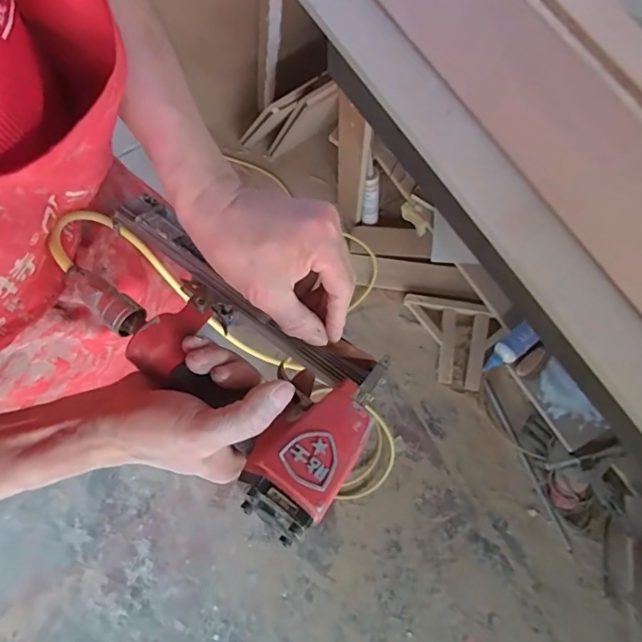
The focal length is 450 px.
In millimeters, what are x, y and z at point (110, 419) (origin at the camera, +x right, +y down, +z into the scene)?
(-126, 59, 268)

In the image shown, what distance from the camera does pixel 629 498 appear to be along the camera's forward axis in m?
0.930

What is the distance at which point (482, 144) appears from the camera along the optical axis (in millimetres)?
502

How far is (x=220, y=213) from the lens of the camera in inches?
11.11

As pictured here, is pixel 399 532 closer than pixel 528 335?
No

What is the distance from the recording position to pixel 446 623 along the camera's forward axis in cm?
108.1

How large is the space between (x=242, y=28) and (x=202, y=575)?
1.256 m

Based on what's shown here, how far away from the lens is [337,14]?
0.556m

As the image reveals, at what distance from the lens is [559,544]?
1.094m

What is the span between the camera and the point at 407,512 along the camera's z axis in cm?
115.0

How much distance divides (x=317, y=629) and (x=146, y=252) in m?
1.035

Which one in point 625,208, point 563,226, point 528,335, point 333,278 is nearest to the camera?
point 333,278

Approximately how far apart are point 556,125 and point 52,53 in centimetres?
41.6

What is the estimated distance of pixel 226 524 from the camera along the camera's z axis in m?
1.160

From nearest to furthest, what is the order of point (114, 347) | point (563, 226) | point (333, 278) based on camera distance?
point (333, 278)
point (563, 226)
point (114, 347)

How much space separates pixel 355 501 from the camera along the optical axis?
45.32 inches

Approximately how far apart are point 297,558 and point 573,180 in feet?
3.484

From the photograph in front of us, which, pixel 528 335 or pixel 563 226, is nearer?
pixel 563 226

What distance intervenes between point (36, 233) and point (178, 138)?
0.408 ft

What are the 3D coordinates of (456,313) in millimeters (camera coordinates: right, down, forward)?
(372, -22, 1228)

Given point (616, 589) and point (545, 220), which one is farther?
point (616, 589)

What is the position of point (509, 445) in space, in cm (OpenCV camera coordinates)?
(48.7, 32.1, 115.4)

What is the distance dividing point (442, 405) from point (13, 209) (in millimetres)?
1098
